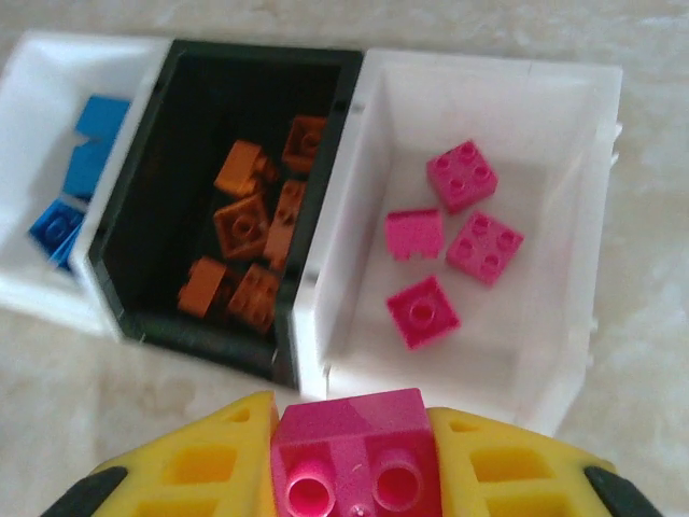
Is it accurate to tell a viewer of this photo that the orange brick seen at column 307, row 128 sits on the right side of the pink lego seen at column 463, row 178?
no
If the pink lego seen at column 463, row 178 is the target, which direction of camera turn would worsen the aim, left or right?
left
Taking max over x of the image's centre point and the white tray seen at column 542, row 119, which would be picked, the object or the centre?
the object
